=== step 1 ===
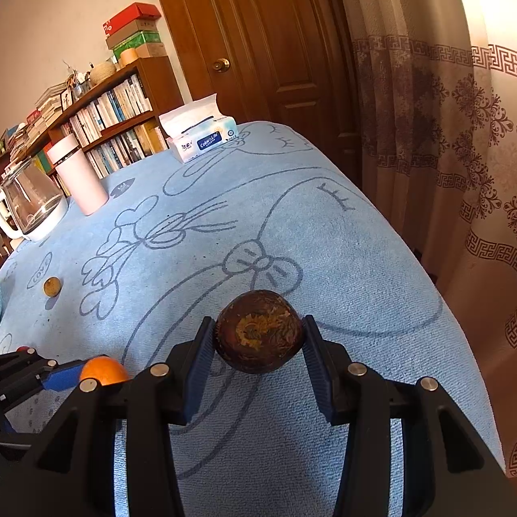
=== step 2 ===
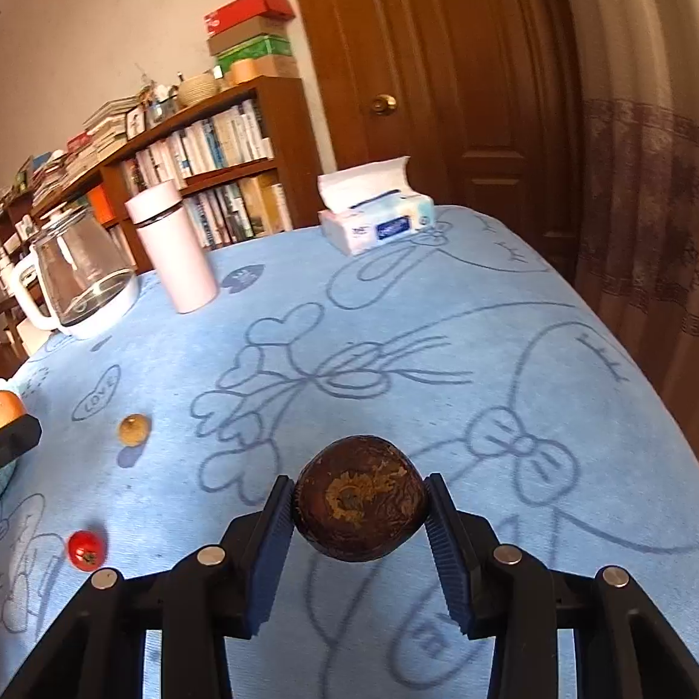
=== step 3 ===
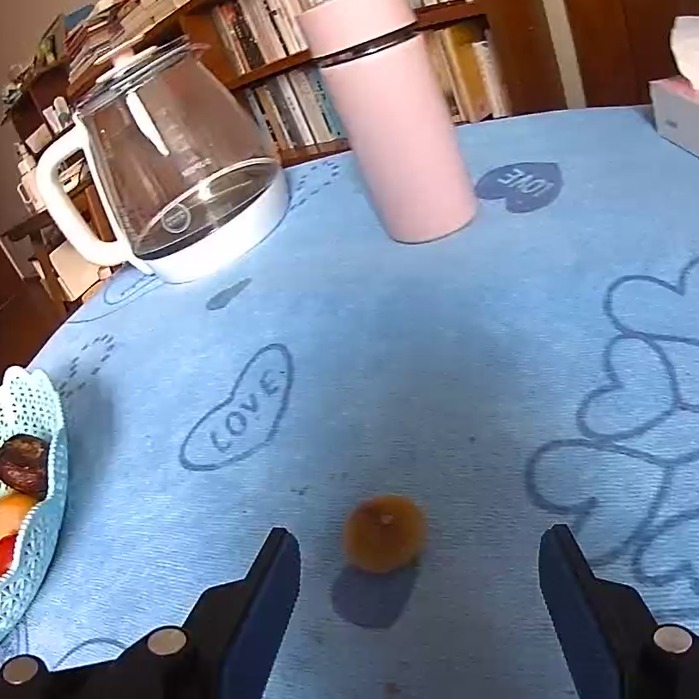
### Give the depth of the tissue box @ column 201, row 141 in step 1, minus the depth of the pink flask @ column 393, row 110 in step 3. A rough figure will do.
155 mm.

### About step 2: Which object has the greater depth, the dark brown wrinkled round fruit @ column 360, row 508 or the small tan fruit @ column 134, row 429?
The small tan fruit.

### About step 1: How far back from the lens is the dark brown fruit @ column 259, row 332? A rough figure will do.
Around 103 mm.

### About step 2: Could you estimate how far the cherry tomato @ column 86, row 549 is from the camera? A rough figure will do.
Around 172 mm.

